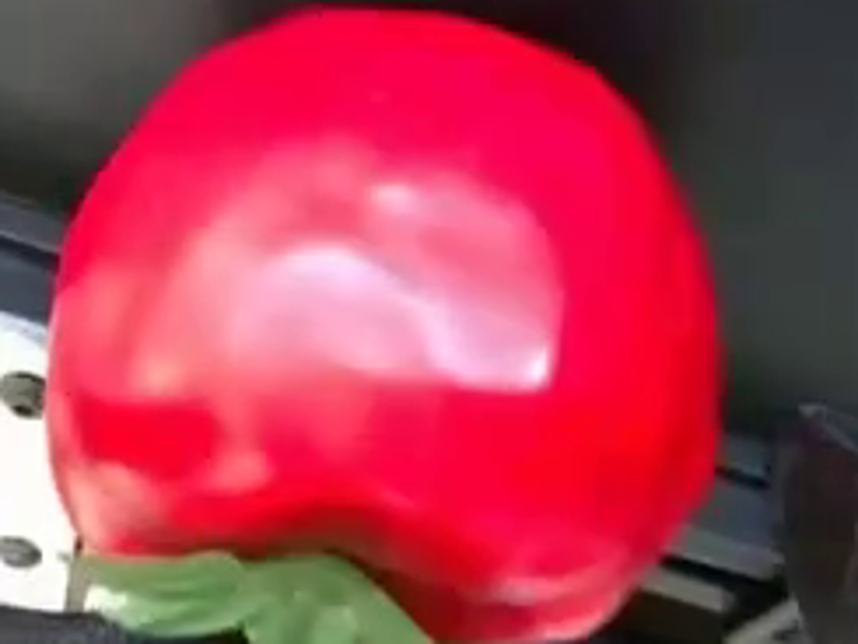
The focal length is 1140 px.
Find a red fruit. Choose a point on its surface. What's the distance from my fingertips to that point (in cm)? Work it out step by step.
Where the fingertips would meet: pixel (381, 452), depth ≈ 11.0 cm
Red fruit: pixel (386, 330), depth ≈ 9.4 cm
Forward = object depth − fingertip depth = 9.4 − 11.0 = -1.6 cm
Right of the fingertips ≈ -0.1 cm
Down from the fingertips ≈ -1.3 cm
Distance = √(forward² + right² + down²) = √((-1.6)² + (-0.1)² + (-1.3)²) = 2.1 cm
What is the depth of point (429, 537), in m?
0.098
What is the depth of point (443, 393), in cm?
9.4
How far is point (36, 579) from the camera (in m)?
0.203
